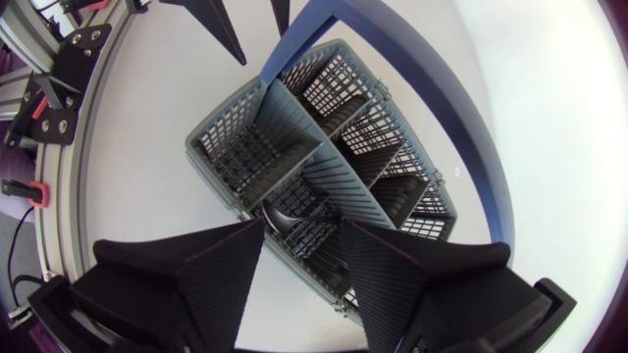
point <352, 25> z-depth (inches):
2.6
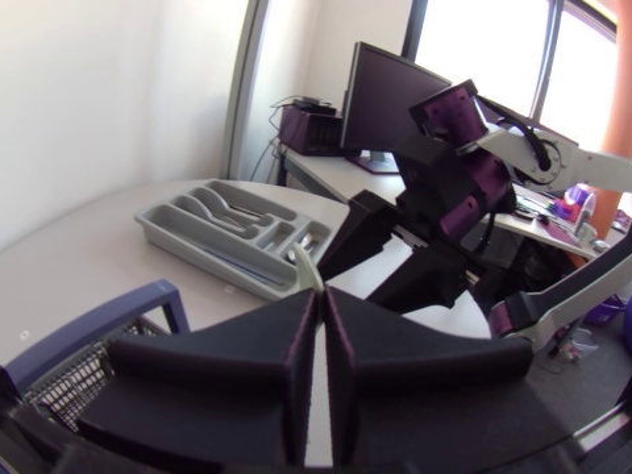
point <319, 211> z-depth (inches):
33.1
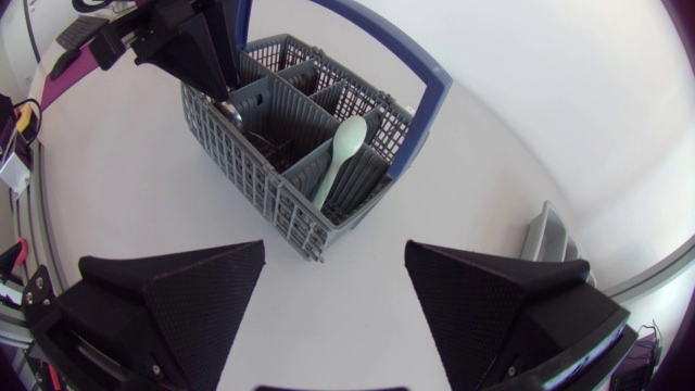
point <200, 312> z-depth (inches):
2.2
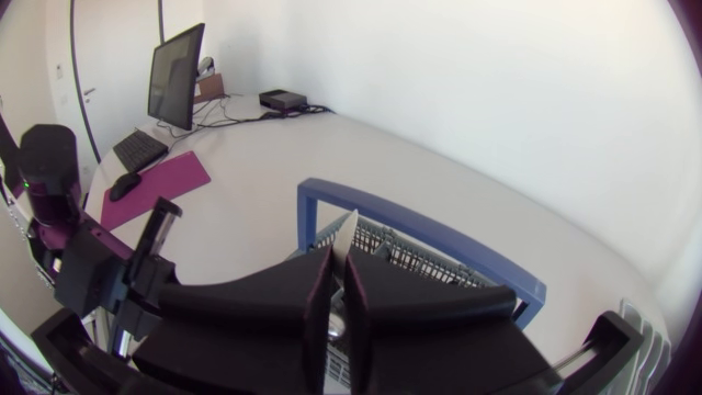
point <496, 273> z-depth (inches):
4.7
